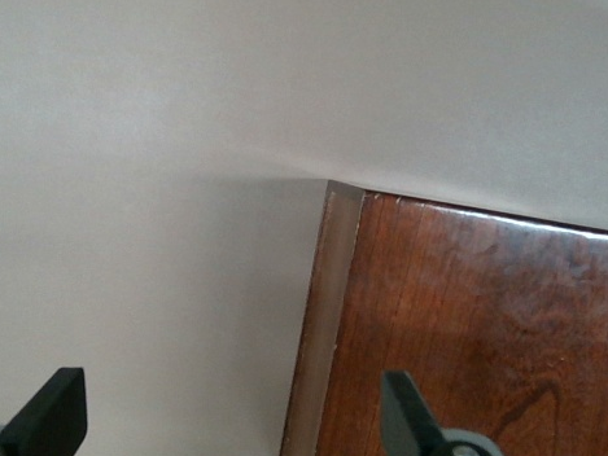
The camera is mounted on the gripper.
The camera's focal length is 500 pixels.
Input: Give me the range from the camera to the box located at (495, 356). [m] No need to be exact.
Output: 0.37
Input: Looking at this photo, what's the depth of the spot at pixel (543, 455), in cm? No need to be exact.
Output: 39
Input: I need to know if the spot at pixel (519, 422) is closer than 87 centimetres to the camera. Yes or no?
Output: yes
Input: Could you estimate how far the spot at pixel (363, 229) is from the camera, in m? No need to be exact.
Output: 0.36
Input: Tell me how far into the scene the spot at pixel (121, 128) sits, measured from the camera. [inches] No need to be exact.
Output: 21
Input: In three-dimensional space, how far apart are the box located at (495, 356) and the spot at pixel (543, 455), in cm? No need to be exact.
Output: 8
